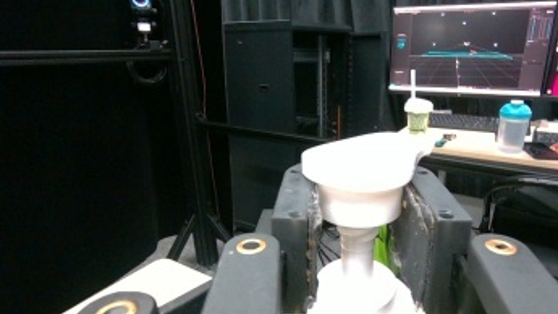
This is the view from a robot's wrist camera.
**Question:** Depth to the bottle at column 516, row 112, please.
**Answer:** 104.7 centimetres

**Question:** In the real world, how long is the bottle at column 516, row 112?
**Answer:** 16.2 centimetres

